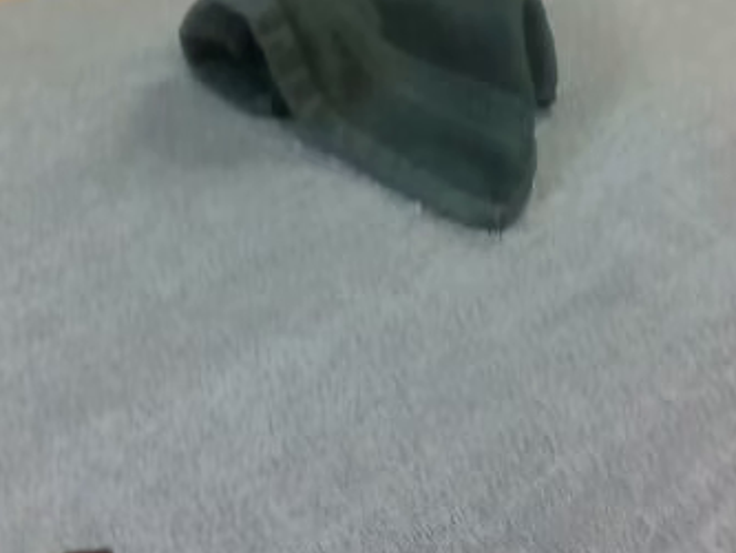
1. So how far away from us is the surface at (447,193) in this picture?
I'd estimate 54.2 centimeters.
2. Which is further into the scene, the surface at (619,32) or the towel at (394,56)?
The surface at (619,32), it's more distant.
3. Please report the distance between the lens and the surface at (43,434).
Depth: 47.0 centimeters.
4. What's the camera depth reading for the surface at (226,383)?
Maybe 49.3 centimeters.
